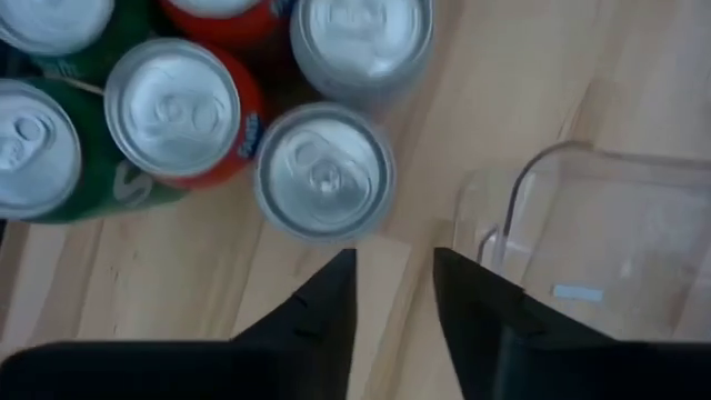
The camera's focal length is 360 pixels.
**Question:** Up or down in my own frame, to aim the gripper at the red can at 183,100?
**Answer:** Move the gripper up.

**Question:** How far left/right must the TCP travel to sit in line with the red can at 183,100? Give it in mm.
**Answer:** Best guess: 81 millimetres left.

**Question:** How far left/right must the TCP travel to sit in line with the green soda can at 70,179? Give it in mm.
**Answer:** Best guess: 129 millimetres left.

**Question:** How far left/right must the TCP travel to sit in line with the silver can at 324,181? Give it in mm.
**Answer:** Best guess: 24 millimetres left.

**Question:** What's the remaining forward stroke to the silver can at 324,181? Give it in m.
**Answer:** That'd be 0.049 metres.

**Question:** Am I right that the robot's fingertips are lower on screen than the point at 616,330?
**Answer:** No.

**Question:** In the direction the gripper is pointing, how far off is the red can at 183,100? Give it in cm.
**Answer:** Estimated 5.4 centimetres.

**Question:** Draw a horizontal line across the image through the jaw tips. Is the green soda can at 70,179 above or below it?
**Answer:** In the image, the green soda can at 70,179 is above the jaw tips.

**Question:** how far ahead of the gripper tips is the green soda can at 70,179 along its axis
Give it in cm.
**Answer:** Around 4.4 centimetres forward.

